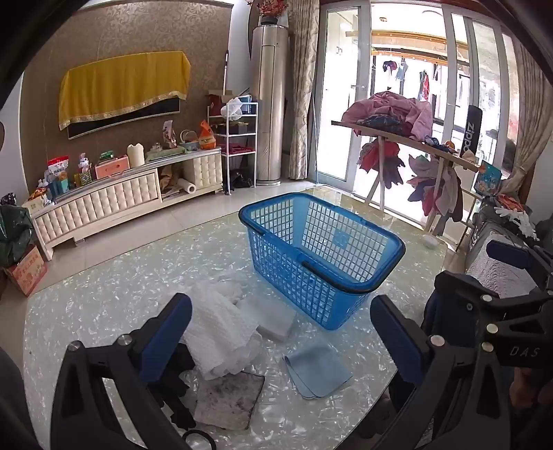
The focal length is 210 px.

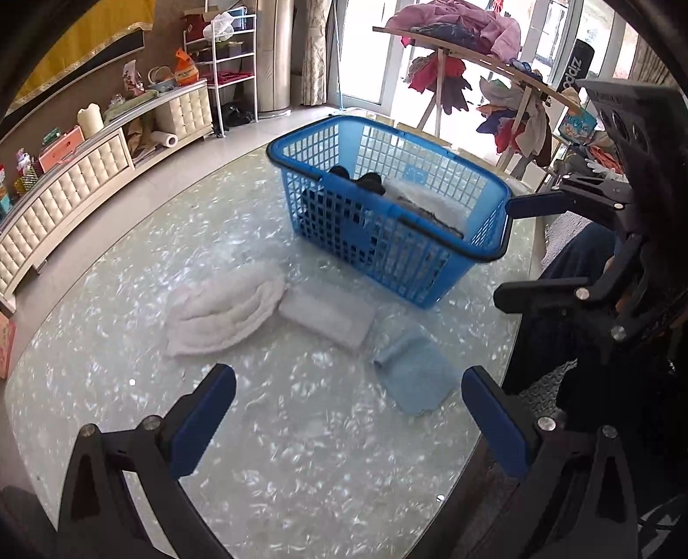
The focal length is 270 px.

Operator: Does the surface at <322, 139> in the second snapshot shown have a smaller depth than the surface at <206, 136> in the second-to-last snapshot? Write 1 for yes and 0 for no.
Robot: 1
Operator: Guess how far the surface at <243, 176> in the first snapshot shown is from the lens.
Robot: about 182.9 cm
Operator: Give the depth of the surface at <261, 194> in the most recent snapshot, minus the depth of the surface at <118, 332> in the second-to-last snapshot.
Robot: 13.9 cm
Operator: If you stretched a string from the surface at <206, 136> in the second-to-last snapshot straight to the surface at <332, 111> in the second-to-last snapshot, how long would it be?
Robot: about 117.9 cm
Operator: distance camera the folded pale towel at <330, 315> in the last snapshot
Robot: about 26.4 cm
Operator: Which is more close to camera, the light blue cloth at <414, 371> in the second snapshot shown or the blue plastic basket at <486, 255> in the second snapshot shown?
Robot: the blue plastic basket
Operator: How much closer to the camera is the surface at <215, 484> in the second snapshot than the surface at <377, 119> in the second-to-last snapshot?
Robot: 47.6 cm
